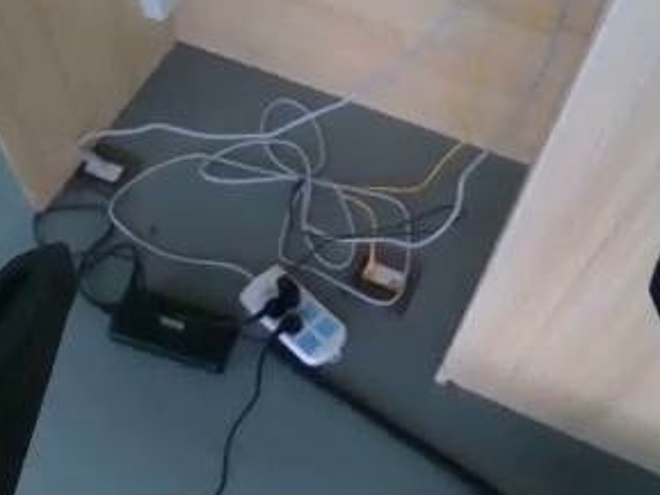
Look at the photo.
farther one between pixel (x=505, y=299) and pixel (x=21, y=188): pixel (x=21, y=188)
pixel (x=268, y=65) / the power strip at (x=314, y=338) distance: 520 mm
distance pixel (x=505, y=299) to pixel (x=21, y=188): 744 mm
